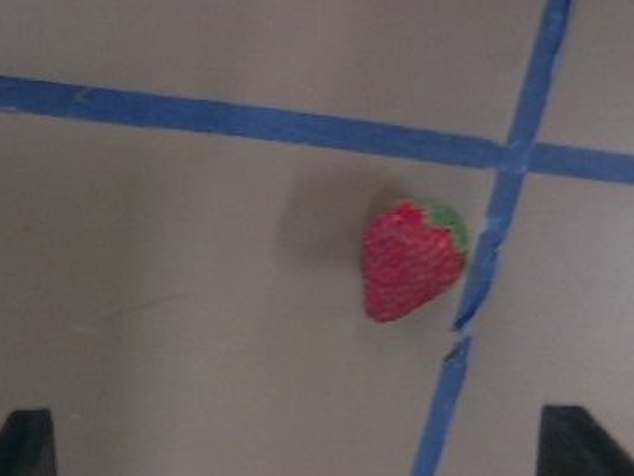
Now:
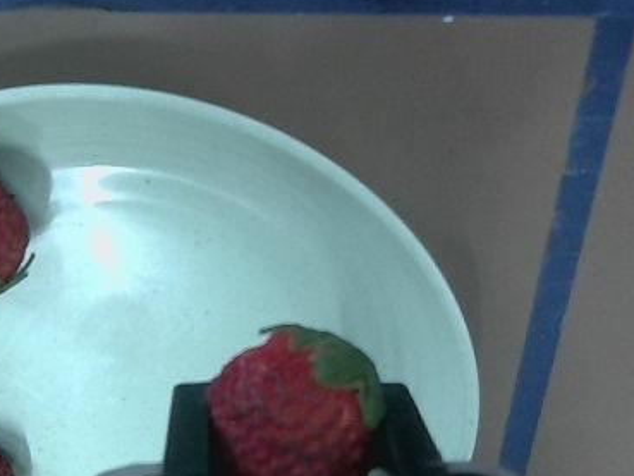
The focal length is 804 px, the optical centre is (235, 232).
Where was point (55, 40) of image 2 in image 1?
out of view
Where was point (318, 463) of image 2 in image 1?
moved
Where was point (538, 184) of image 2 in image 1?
out of view
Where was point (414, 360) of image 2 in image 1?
out of view
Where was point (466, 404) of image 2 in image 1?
out of view
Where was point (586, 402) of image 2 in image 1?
out of view
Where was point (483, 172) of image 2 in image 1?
out of view
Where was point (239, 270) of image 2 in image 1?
out of view
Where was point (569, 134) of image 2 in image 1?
out of view
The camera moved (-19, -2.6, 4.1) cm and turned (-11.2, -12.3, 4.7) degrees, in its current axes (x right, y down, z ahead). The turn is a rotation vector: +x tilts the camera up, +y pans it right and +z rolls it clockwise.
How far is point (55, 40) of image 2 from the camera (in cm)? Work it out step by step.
Same point in image 1: out of view, so can't triangulate
Depth ~ 19.2 cm
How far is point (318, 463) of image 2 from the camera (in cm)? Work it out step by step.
Same point in image 1: it moved, so can't triangulate
Depth ~ 12.3 cm
